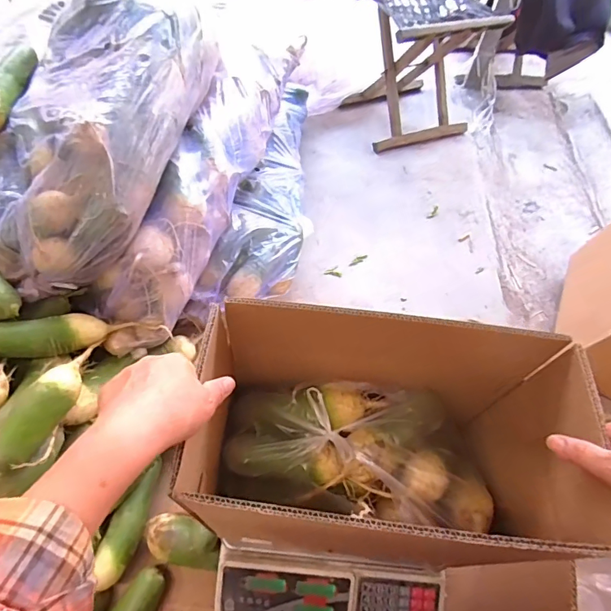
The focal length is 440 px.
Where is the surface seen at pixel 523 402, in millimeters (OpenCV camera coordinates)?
(237, 106, 499)

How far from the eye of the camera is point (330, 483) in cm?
49.1

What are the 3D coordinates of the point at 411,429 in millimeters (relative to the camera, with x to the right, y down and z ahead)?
(120, 142, 515)

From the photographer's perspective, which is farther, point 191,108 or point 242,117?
point 242,117

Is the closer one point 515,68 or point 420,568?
point 420,568

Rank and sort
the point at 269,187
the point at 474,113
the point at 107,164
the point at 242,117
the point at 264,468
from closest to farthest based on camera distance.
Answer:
the point at 264,468, the point at 107,164, the point at 242,117, the point at 269,187, the point at 474,113

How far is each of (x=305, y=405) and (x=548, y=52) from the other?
1.466 m

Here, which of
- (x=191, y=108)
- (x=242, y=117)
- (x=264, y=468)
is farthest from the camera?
(x=242, y=117)

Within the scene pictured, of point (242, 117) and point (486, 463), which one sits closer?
point (486, 463)

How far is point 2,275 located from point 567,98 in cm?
174.5

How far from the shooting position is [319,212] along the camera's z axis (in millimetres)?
1123

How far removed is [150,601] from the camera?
627 millimetres

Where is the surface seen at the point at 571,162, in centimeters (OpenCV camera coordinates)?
(78.9, -42.5, 137.5)

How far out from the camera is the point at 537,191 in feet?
4.244

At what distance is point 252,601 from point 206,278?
53.3 cm

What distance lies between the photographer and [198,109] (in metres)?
0.827

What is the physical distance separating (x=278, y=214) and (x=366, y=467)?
0.601 m

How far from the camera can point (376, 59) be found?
1271mm

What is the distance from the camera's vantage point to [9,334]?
2.044 ft

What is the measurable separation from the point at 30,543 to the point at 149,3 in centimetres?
81.1

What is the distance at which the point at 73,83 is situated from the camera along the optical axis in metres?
0.696

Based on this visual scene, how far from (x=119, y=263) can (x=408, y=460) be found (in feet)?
1.693

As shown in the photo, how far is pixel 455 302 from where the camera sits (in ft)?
3.284
